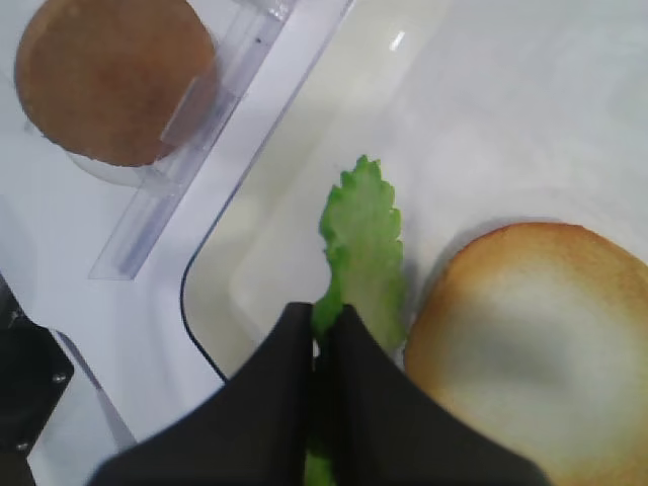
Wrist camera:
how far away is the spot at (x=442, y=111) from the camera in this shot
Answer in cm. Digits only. 21.4
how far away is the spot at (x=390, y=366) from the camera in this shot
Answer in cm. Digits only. 8.8
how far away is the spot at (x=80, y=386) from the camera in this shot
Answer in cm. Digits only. 36.0
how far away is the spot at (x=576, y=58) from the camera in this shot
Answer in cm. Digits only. 18.9
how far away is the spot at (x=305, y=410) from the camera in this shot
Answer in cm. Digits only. 10.2
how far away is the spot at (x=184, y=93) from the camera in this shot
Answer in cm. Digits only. 26.3
